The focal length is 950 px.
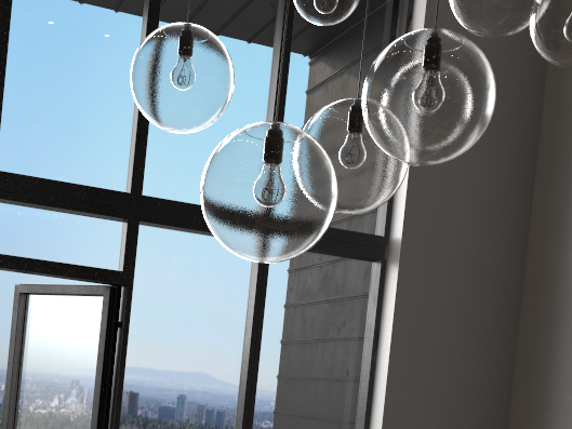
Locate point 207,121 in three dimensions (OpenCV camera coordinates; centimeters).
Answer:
(-18, -21, 224)

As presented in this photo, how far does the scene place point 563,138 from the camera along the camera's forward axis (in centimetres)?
651

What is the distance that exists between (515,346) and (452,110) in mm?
5010

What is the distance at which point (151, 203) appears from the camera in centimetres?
576

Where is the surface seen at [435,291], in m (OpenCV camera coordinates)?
(0.97, 0.50, 6.27)

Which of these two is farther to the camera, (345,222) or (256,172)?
(345,222)

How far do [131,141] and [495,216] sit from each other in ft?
8.04

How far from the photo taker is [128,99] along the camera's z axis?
591 cm

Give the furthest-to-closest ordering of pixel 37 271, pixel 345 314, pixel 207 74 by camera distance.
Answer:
pixel 345 314
pixel 37 271
pixel 207 74

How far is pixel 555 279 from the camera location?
6271mm

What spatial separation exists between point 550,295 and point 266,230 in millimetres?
5014

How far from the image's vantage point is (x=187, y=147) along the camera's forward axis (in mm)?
6015

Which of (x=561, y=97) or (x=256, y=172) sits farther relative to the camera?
(x=561, y=97)

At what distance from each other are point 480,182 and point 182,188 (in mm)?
1987

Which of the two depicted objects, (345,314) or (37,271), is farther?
(345,314)

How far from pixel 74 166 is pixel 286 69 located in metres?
1.48

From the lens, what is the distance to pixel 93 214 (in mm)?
5626

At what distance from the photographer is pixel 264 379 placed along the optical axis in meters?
6.00

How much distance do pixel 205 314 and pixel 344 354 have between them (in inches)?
39.2

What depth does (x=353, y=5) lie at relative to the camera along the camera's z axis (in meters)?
2.41

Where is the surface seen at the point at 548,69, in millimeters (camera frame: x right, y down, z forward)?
(1732, -921, 6813)

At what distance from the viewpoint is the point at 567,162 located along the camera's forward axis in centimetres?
642

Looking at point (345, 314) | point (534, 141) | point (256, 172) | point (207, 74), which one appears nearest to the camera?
point (256, 172)
